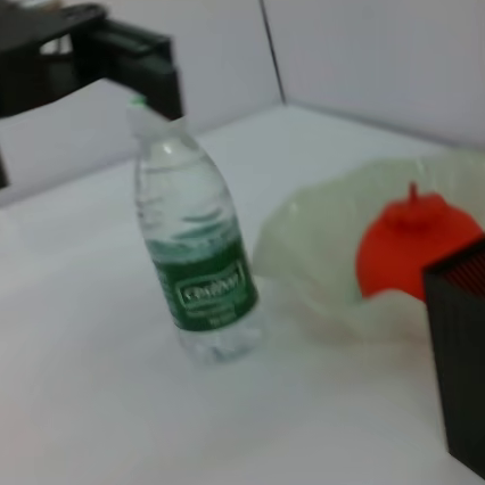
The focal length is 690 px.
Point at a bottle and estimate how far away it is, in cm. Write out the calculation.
Position in the image: (195, 249)
Endpoints: (145, 242), (236, 212)
Size in pixels = sqrt((236 - 145)^2 + (242 - 212)^2) = 96 px
True size ≈ 5.9 cm
Distance = focal length * true size / size in pixels = 690 * 5.9 / 96 = 42.4 cm
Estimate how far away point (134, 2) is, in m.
0.86
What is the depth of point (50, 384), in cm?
47.9
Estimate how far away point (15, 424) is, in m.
0.45
